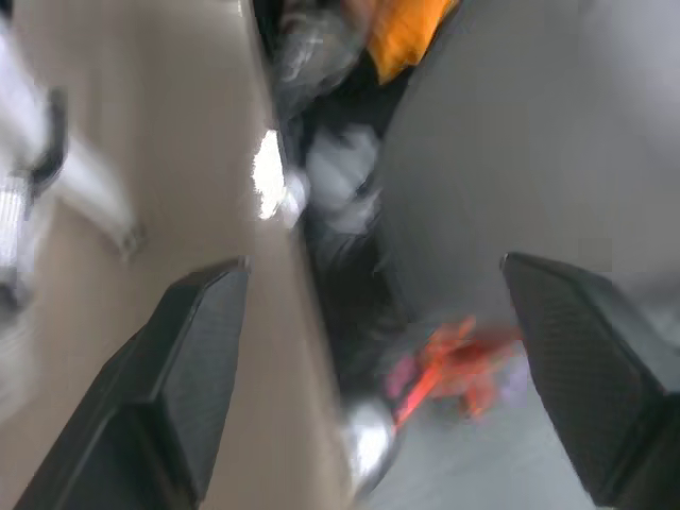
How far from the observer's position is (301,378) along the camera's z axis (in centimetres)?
20.2

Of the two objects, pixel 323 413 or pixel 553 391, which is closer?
pixel 553 391

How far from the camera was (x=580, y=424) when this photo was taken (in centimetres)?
7.1

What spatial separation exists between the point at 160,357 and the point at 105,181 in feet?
0.515

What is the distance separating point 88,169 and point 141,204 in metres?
0.026

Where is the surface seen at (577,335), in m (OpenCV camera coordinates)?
(0.041, 0.014, 0.072)

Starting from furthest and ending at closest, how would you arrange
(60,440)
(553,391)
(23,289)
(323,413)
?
(323,413) → (23,289) → (553,391) → (60,440)

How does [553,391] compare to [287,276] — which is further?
[287,276]

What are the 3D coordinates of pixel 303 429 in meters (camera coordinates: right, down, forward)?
(-0.017, 0.081, 0.190)

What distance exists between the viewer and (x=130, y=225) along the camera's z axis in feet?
0.608

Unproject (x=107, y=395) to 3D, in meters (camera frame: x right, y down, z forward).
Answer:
(-0.033, 0.020, 0.058)

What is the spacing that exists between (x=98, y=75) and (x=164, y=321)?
20.1 centimetres

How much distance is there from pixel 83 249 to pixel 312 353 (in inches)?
4.50

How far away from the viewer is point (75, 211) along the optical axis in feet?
0.569

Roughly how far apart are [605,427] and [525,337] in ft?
0.099

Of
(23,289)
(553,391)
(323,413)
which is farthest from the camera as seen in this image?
(323,413)

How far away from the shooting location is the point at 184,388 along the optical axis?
6.3 centimetres

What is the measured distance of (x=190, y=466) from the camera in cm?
6.4

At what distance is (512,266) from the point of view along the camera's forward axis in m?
0.101

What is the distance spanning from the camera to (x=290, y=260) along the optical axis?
0.232 meters

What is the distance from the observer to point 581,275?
0.256 feet

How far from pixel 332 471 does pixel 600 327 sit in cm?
16.0
